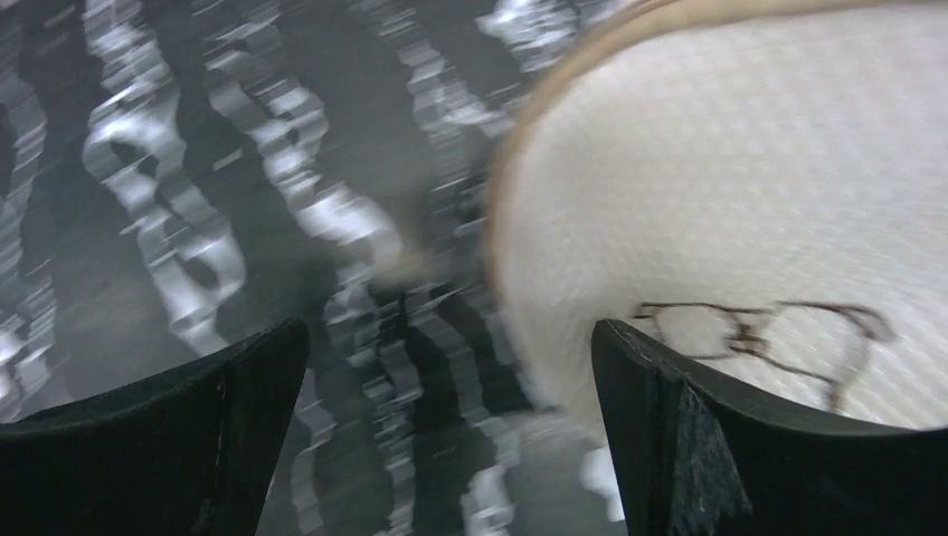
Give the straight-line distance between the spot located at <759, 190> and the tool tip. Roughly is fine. 11cm away.
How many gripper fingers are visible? Two fingers
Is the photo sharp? No, much of the photo is blurry.
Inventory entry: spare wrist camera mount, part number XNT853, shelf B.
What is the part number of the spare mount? The spare mount's part number is XNT853.
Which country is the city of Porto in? Portugal
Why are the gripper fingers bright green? They aren't green; the gripper fingers are black.
